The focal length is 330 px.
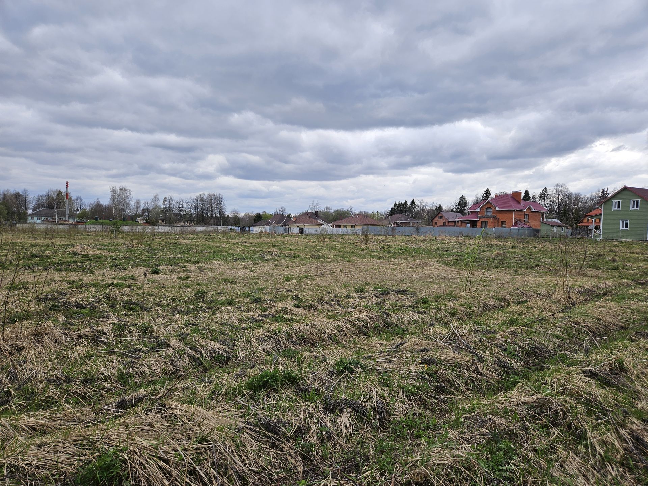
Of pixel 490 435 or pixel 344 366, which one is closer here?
pixel 490 435

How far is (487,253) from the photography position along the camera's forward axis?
732 inches

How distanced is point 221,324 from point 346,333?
2.11m

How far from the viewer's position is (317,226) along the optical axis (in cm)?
6931

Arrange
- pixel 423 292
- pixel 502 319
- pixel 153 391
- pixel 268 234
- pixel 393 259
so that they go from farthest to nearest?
1. pixel 268 234
2. pixel 393 259
3. pixel 423 292
4. pixel 502 319
5. pixel 153 391

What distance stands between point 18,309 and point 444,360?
6.89 metres

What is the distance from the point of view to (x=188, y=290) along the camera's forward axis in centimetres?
804

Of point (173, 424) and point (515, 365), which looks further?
point (515, 365)

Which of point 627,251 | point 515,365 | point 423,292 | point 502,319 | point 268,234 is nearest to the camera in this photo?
point 515,365

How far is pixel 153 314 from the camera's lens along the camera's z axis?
19.2ft

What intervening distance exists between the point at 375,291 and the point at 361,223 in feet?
224

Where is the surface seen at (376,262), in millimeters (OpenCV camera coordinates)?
(2340, 880, 14625)

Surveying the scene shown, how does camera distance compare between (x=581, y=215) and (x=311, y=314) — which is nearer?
(x=311, y=314)

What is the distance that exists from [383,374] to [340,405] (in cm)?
82

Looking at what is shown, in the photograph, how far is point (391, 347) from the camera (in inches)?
188

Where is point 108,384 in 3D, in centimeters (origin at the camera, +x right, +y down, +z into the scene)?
(-236, 155, 360)

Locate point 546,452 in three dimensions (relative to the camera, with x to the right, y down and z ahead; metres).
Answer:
(1.78, 1.68, 2.63)

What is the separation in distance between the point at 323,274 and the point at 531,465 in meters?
8.73

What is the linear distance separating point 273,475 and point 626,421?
10.0 feet

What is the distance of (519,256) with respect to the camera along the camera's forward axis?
17.4m

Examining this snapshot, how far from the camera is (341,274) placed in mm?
11258

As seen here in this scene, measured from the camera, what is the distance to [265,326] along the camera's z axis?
5449 mm

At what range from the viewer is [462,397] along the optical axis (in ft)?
11.7
